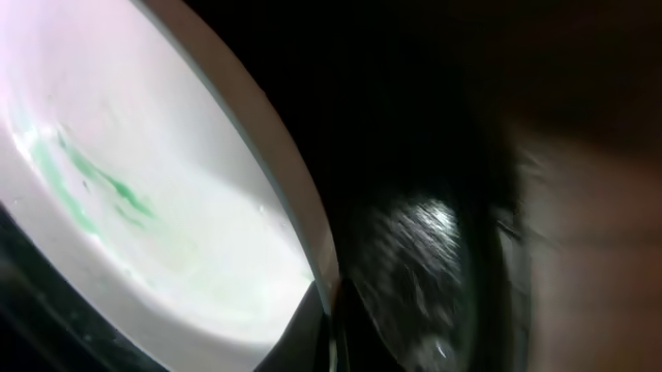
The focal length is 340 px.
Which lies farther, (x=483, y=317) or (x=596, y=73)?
(x=483, y=317)

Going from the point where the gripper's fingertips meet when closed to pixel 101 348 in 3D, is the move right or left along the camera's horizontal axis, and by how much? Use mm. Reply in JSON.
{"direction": "left", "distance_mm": 190}

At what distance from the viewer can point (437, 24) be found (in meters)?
0.092

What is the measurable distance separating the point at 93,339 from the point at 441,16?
13.41 inches

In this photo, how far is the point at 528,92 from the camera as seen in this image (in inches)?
3.59

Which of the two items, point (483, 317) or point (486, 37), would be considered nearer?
point (486, 37)

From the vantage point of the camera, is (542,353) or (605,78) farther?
(542,353)

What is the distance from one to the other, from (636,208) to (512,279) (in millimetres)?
42

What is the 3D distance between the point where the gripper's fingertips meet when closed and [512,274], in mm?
67

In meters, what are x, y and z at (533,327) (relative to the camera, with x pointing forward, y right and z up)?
(0.121, 0.075, -0.052)

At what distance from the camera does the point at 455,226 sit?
116 millimetres

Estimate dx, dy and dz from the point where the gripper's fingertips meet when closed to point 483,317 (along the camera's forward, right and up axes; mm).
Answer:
(32, 59, -16)

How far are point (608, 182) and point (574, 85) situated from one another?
3.0cm

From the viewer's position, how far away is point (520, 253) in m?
0.111

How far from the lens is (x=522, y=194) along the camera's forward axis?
0.338 feet

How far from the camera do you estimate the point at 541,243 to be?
0.107 m

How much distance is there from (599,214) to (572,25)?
5.4 centimetres

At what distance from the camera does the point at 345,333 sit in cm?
6.6

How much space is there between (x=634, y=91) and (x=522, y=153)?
2.8 cm

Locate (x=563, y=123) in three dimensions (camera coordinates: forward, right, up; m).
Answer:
(0.091, 0.064, 0.017)

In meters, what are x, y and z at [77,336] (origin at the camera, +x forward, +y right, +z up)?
(0.283, -0.214, -0.130)

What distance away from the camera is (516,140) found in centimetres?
9.7

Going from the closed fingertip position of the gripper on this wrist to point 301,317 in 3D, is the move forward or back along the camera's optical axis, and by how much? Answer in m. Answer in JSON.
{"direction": "back", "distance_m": 0.024}

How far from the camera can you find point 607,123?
0.286 feet

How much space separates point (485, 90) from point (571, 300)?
0.253 feet
